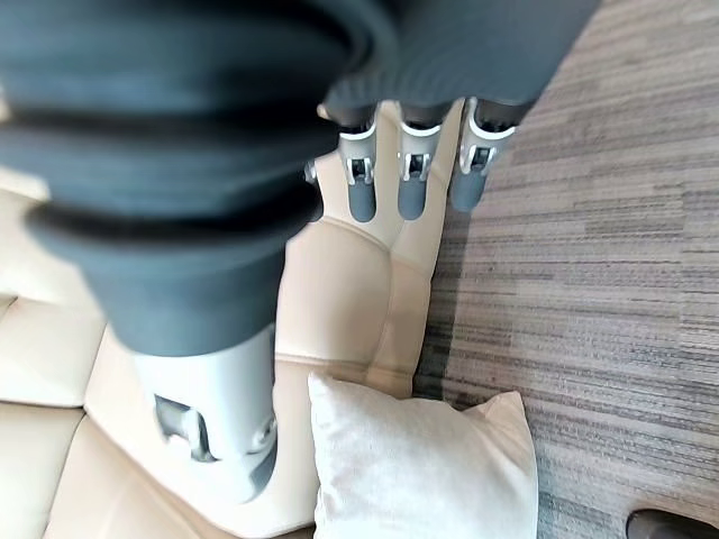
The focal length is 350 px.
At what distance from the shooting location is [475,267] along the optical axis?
70.3cm

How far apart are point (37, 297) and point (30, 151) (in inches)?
34.83

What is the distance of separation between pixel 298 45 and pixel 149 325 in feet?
0.173

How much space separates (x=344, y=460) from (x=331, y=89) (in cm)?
35.8

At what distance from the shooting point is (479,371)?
64.9 cm

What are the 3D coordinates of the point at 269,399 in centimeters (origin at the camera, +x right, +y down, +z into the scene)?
(-1.9, 2.9, 9.1)

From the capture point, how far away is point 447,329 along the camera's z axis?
703mm

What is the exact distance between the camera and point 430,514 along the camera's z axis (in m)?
0.378

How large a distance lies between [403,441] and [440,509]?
8.6 cm

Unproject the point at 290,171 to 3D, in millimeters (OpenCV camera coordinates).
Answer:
(-9, -20, 62)

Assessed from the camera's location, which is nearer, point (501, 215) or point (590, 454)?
point (590, 454)

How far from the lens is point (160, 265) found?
5.7cm

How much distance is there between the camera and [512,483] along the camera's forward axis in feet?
1.590

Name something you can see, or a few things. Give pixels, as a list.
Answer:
- white cushion [421, 466]

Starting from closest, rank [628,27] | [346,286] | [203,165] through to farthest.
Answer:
[203,165]
[346,286]
[628,27]

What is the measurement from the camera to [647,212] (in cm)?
57.4

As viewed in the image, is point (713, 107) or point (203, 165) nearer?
point (203, 165)

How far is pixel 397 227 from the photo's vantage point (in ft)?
1.812
